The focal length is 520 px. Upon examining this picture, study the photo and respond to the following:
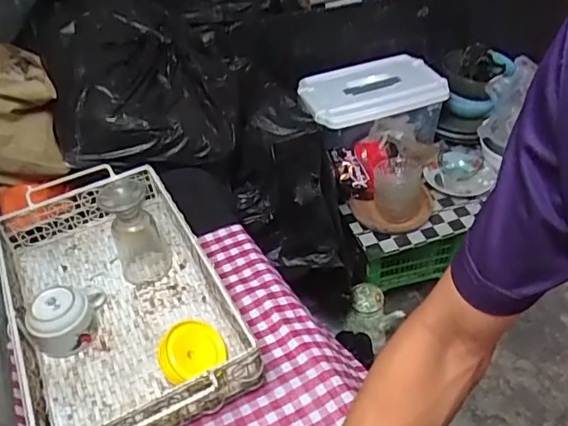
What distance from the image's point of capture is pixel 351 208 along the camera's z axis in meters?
1.374

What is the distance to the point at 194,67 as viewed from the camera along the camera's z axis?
990 mm

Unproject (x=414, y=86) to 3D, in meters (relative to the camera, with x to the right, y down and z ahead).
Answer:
(0.361, -0.352, 1.449)

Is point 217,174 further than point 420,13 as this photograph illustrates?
No

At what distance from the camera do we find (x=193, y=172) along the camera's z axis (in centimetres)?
94.1

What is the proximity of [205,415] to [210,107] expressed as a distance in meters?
0.571

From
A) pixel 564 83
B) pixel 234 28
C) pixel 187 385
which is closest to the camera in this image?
pixel 564 83

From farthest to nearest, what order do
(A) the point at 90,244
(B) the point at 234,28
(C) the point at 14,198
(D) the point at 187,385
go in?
(B) the point at 234,28, (C) the point at 14,198, (A) the point at 90,244, (D) the point at 187,385

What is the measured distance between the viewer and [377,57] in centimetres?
151.1

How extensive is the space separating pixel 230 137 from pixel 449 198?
66.0 centimetres

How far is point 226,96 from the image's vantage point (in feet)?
3.364

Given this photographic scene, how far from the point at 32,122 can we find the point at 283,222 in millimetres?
512

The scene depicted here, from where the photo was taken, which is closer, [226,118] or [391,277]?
[226,118]

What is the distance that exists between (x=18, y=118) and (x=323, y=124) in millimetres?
731

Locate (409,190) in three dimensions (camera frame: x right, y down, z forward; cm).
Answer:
(29.9, -5.4, 124.7)

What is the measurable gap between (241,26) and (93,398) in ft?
3.563

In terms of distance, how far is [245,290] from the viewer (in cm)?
74.9

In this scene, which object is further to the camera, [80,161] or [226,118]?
[226,118]

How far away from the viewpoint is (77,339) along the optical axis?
673mm

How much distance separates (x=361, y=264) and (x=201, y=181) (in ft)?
1.949

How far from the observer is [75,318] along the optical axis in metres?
0.659

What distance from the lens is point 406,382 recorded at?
0.397 m

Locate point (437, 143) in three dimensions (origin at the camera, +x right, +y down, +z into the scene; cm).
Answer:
(43.0, -19.5, 146.0)
